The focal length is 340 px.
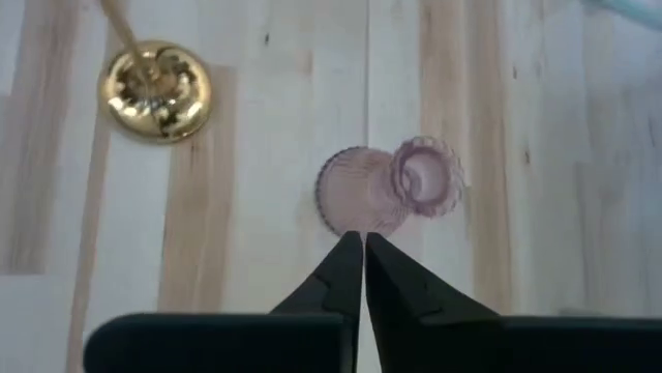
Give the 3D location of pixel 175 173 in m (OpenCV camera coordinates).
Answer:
(-0.099, -0.010, 0.212)

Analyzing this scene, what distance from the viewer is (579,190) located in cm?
30.0

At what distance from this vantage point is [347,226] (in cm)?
23.8

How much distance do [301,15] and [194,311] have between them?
0.717 ft

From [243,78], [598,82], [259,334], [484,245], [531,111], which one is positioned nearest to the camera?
[259,334]

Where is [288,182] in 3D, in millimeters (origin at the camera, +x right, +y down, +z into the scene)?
(-30, -4, 231)

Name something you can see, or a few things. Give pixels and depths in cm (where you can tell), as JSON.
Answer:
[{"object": "pink holder", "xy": [388, 187]}, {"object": "tall gold holder", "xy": [155, 88], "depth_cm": 21.0}]

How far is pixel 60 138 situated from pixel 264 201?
124 mm

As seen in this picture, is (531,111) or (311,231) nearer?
(311,231)

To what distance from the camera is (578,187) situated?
300 millimetres

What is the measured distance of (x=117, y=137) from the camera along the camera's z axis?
20.6 cm

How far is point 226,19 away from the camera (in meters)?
0.234

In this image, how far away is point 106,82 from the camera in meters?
0.205

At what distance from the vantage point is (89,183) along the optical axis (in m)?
0.199

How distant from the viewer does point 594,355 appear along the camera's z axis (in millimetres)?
36

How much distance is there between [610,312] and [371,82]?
0.937 ft

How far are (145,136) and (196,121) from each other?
3.1 centimetres

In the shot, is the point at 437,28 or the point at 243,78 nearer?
the point at 243,78
